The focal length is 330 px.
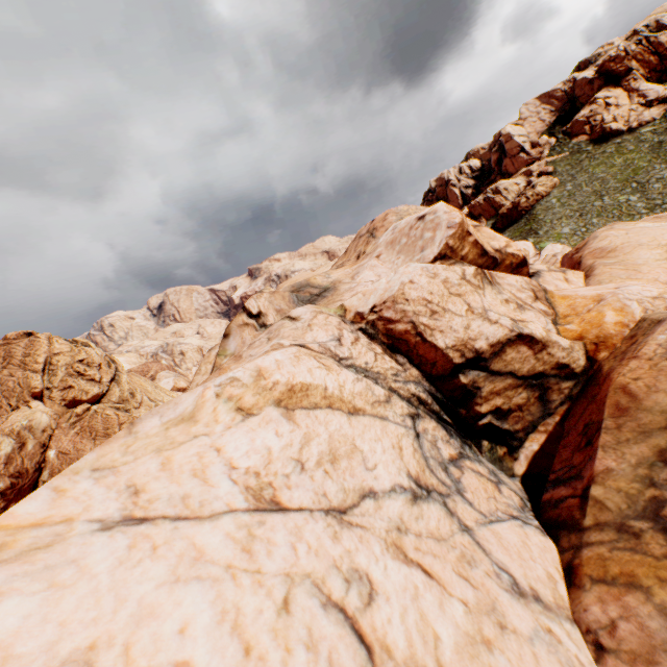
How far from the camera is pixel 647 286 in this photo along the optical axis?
1415 cm

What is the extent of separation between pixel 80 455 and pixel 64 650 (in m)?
60.1

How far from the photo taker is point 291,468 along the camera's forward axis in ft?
25.7

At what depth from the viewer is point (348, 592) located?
563 cm

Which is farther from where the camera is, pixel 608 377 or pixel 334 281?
pixel 334 281

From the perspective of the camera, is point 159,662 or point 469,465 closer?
point 159,662

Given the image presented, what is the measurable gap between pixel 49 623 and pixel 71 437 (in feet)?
197

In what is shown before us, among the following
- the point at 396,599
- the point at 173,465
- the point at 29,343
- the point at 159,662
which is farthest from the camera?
the point at 29,343

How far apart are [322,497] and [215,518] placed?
2.48 meters

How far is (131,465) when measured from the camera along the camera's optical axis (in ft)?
22.1

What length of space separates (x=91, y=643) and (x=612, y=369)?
14262 mm

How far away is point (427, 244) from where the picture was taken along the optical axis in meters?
16.9

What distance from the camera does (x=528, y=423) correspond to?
12977 mm

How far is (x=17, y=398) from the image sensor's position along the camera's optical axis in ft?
162

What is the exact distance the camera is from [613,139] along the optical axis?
190 ft

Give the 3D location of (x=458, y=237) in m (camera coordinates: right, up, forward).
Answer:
(6.10, 4.72, 16.34)

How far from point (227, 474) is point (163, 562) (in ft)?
7.58

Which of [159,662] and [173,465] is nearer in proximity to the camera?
[159,662]

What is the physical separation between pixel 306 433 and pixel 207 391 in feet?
9.38

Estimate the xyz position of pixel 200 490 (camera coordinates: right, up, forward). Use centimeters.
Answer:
(-261, -308, 654)

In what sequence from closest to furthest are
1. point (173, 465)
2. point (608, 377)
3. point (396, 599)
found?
point (396, 599), point (173, 465), point (608, 377)

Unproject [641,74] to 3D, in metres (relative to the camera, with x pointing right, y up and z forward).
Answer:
(54.22, 45.60, 58.72)

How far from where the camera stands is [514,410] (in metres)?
12.9
